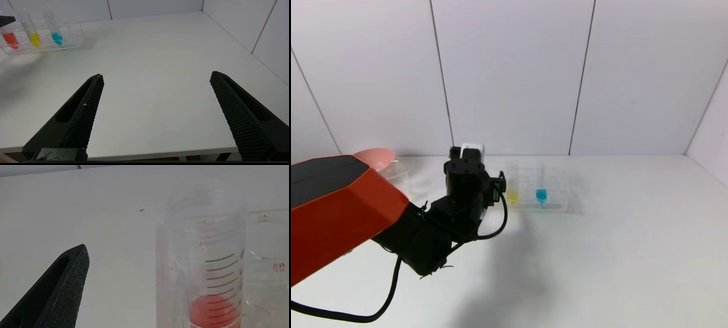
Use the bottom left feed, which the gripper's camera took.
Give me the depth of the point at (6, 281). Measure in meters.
0.27 meters.
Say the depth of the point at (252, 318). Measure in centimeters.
21 centimeters.
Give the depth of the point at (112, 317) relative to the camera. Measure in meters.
0.23 meters.
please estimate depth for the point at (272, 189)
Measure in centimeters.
29 centimeters.
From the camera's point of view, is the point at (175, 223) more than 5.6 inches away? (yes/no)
Yes.
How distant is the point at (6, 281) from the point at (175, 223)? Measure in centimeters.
15 centimeters.
